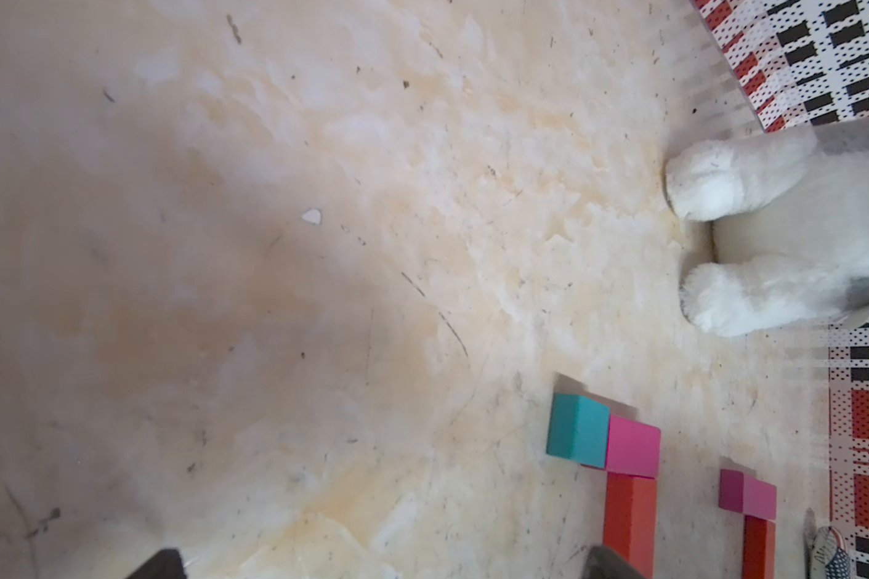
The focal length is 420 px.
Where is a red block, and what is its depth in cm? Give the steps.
Location: (630, 497)
Edges: (604, 524), (655, 527)
Size in pixels = √((655 - 604)² + (527 - 524)²) = 51 px
Actual size ≈ 3.0 cm
Distance from the camera = focal length · actual size / size in pixels = 420 · 3.0 / 51 = 24.7 cm
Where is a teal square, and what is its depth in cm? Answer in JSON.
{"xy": [577, 433], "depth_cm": 20.1}
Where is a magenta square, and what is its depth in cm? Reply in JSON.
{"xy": [635, 440], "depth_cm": 23.2}
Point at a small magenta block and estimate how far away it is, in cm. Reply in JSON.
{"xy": [746, 494], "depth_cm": 32.8}
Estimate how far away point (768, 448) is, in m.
0.413
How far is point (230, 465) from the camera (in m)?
0.123
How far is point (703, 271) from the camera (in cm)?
30.2
